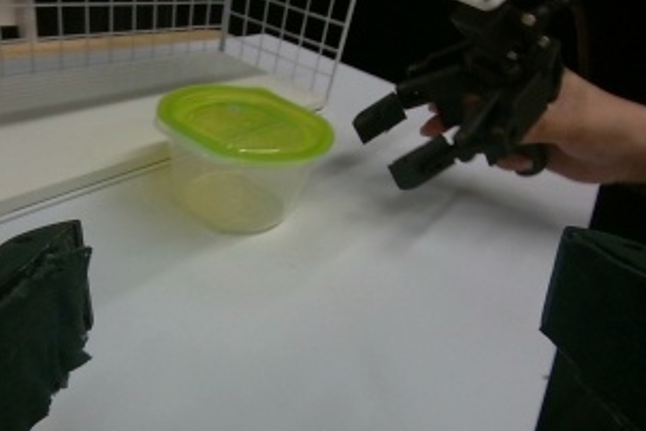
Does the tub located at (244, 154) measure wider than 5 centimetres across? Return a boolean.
true
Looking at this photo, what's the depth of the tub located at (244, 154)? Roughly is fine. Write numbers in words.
twenty-four centimetres
